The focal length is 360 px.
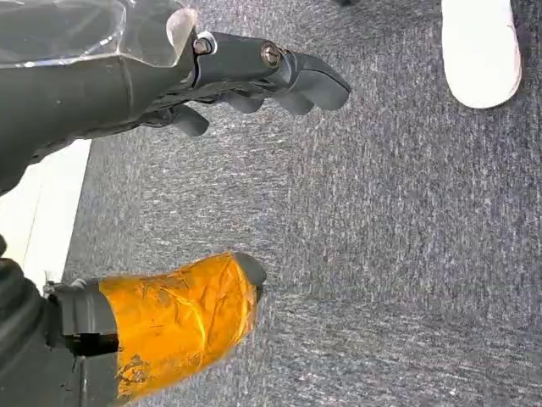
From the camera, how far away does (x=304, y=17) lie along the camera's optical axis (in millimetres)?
768

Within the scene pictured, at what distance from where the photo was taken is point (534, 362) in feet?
1.396

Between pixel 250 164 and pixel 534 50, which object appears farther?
pixel 250 164

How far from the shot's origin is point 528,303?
44.2 cm

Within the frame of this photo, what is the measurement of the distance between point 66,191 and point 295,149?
35.77 inches

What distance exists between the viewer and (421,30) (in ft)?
1.979

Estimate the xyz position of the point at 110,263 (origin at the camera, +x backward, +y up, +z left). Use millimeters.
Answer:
(-991, -167, 449)

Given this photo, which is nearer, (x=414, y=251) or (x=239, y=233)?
(x=414, y=251)

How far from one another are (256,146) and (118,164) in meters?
0.529

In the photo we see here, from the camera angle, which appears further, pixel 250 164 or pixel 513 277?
pixel 250 164

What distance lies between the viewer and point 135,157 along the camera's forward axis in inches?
40.35

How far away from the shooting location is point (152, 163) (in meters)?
0.968

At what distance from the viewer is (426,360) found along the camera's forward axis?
19.19 inches

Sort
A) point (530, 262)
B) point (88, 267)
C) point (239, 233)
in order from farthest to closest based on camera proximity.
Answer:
point (88, 267) → point (239, 233) → point (530, 262)

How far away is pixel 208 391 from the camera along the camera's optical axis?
69.6 cm

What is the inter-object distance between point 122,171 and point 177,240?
13.93 inches

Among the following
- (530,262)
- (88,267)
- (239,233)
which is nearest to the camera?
(530,262)

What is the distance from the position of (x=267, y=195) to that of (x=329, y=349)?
0.983 feet

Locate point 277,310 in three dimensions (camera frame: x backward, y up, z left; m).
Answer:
(-0.638, -0.188, -0.010)

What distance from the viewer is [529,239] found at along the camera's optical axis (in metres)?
0.456

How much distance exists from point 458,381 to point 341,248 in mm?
236

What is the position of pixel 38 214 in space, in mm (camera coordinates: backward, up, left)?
(-1214, -40, 807)

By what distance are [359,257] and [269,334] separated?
0.212 metres
